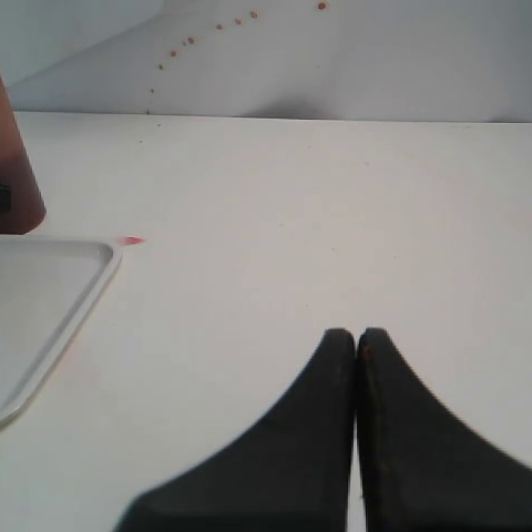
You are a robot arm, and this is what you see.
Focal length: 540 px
Test item: indicate whether the red drop located at (130, 241) is located left or right of the gripper. Tell me briefly.
Left, judging by the image.
